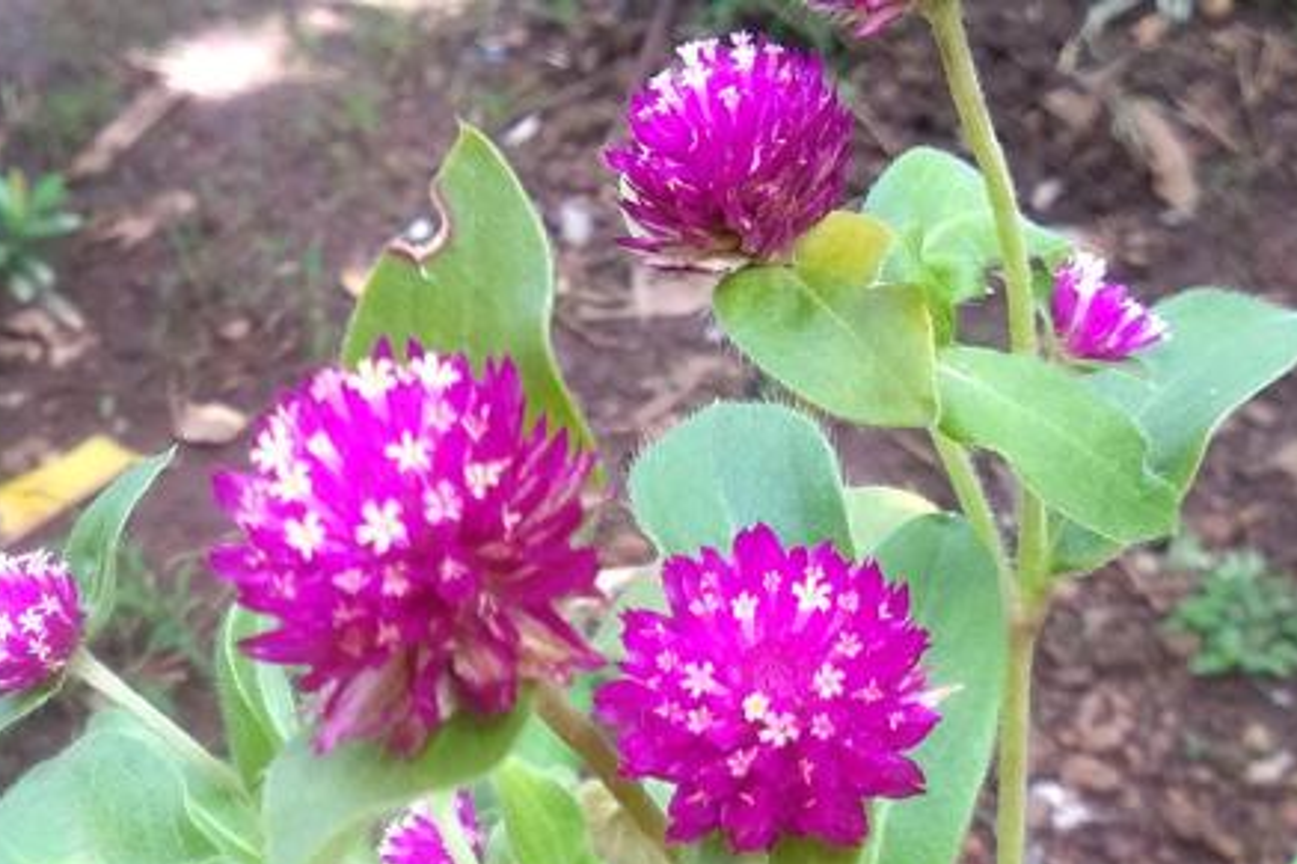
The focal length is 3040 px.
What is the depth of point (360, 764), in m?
0.264
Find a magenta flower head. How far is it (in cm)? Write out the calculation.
Location: (411, 544)
Opposite edges: (381, 345), (422, 746)
Apparent size = √((422 - 381)² + (746 - 345)²) = 403 px
True size ≈ 3.5 cm
Depth = focal length · true size / apparent size = 3040 · 3.5 / 403 = 26.4 cm
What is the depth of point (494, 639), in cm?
26.8
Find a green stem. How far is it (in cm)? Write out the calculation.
Location: (601, 761)
Opposite edges: (538, 687), (672, 853)
Apparent size = √((672 - 538)² + (853 - 687)²) = 213 px
True size ≈ 2.0 cm
Depth = focal length · true size / apparent size = 3040 · 2.0 / 213 = 28.5 cm
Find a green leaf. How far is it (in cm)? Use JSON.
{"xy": [948, 749], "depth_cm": 33.6}
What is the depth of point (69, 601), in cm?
33.2
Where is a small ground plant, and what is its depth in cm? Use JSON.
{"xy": [1262, 619], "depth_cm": 63.8}
